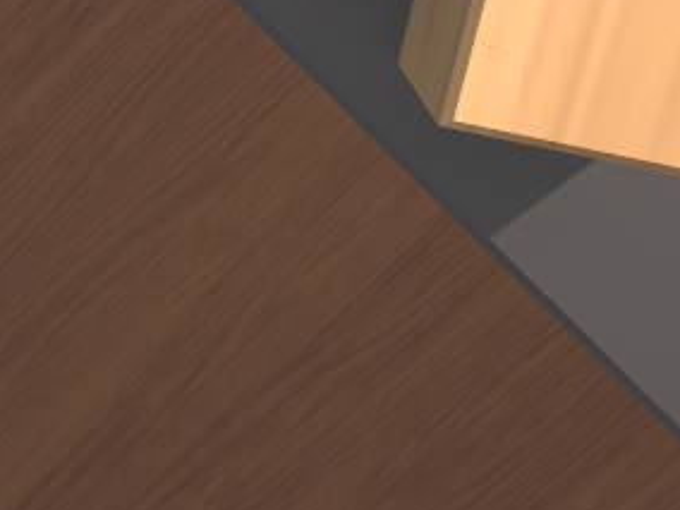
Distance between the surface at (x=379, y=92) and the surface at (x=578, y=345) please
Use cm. Approx. 88.5 cm
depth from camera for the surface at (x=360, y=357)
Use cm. Approx. 98.8 cm
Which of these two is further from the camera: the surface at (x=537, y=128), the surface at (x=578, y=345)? The surface at (x=578, y=345)
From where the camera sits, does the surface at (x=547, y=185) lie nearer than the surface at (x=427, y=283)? Yes
